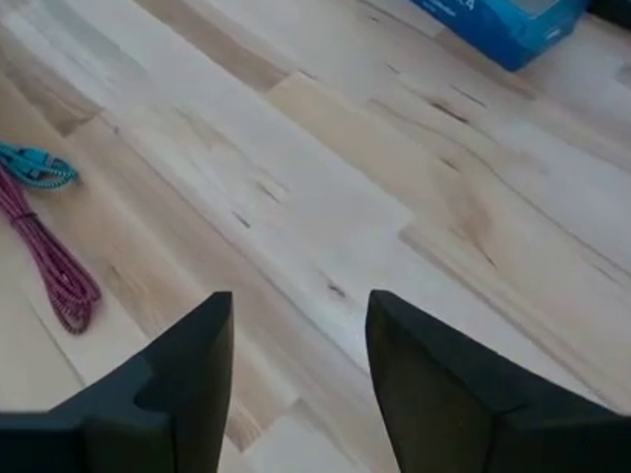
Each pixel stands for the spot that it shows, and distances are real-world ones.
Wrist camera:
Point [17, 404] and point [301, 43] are 32.7 centimeters apart.
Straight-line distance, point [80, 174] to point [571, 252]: 32.8 centimeters.
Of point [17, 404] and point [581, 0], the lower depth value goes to point [17, 404].
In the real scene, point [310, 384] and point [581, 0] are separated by 31.3 centimeters, point to point.
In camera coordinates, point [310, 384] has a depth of 27.8 centimeters.
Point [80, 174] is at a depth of 34.7 centimeters.
